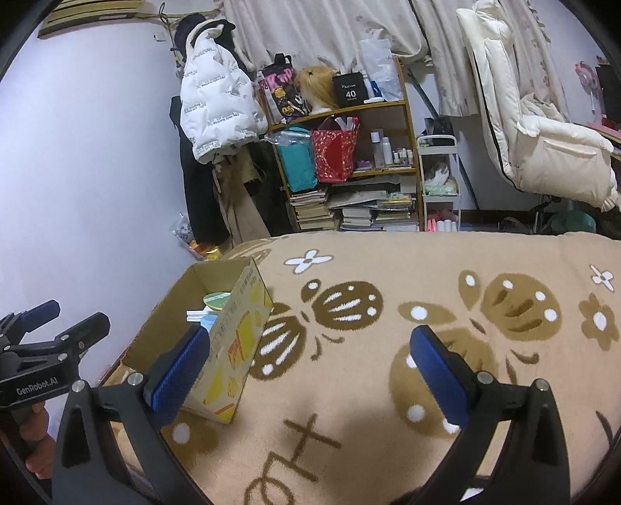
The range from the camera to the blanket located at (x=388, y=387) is 25.3 cm.
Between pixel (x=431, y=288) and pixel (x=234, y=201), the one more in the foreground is pixel (x=431, y=288).
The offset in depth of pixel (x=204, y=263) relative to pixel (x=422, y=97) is -55.6 cm.
